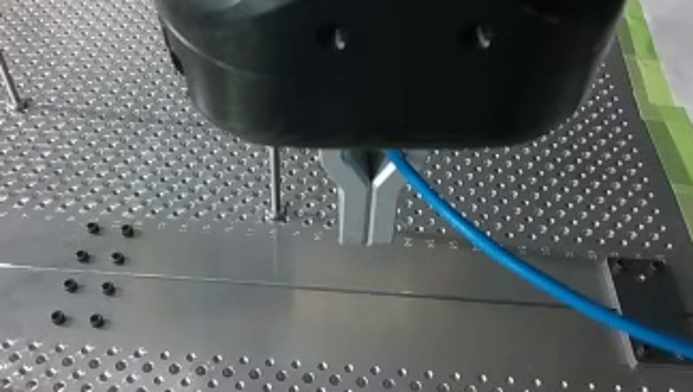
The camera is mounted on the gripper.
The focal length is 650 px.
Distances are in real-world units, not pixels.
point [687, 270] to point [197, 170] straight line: 44.5 cm
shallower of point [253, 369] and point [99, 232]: point [253, 369]
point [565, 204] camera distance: 61.7 cm
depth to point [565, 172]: 64.6 cm
